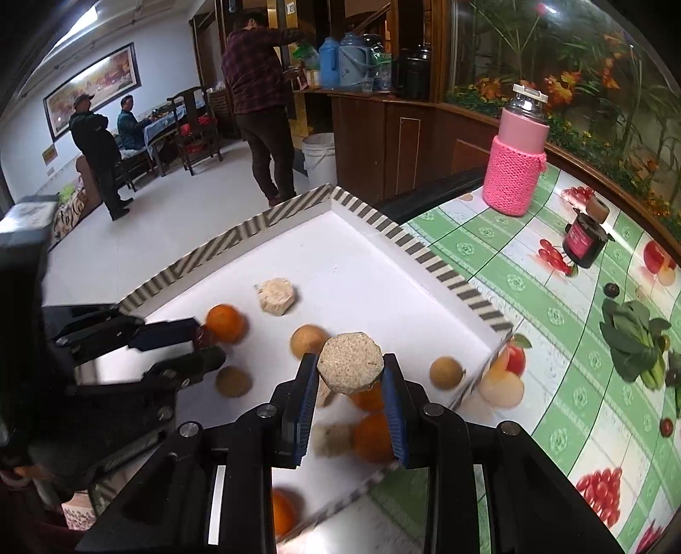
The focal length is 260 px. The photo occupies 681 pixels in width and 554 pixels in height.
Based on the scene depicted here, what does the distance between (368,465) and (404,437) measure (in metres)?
0.097

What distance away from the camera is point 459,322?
20.0cm

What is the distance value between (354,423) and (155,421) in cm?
12.0

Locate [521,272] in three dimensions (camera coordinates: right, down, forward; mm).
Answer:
(191, -23, 242)

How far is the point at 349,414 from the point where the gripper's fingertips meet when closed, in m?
0.054

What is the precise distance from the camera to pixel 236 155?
252.8 centimetres

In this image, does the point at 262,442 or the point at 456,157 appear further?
the point at 456,157

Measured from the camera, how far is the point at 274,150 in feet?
4.220

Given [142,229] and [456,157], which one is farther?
[142,229]

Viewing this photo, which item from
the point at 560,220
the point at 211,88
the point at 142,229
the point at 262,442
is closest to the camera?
the point at 262,442

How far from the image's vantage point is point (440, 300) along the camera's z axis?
209mm

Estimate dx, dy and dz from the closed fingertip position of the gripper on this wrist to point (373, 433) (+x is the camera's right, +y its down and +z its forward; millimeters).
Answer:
(14, 43, 4)

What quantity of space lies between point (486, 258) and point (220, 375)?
27.6 cm

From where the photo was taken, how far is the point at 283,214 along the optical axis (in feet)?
0.797

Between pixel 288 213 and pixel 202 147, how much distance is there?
10.954 feet

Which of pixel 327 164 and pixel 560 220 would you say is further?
pixel 327 164

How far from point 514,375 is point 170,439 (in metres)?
0.224

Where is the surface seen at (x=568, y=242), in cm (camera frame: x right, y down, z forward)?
(30.0, -6.9, 25.7)

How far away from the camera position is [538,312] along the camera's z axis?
209 mm

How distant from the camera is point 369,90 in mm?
1055

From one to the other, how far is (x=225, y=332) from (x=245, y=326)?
0.025 m

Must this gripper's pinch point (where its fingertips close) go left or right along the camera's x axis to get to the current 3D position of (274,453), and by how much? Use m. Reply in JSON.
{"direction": "left", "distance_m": 0.023}

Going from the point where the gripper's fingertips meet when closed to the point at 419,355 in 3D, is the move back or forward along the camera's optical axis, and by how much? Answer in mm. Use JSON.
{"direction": "forward", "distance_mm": 57}

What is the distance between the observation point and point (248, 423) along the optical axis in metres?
0.069

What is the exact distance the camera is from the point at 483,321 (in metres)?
0.182

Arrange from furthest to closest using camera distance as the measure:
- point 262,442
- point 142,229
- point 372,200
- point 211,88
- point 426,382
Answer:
point 211,88 → point 142,229 → point 372,200 → point 426,382 → point 262,442

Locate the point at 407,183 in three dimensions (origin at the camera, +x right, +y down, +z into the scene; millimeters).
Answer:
(339, -618, 1362)
